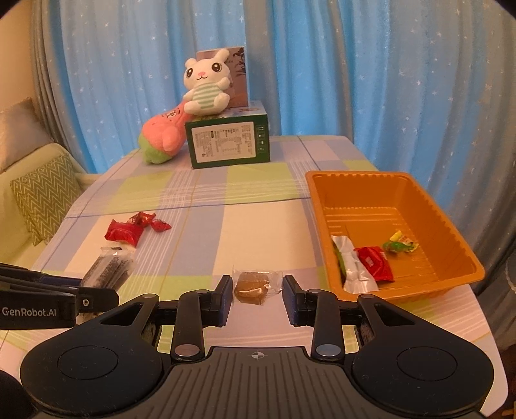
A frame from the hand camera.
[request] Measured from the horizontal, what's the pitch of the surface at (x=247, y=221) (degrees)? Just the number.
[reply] 0
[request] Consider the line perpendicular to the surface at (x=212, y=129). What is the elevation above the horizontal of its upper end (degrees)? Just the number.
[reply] 4
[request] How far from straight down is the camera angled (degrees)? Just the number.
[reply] 55
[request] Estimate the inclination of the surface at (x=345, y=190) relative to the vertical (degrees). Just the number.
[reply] 18
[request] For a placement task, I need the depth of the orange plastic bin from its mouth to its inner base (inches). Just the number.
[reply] 2.7
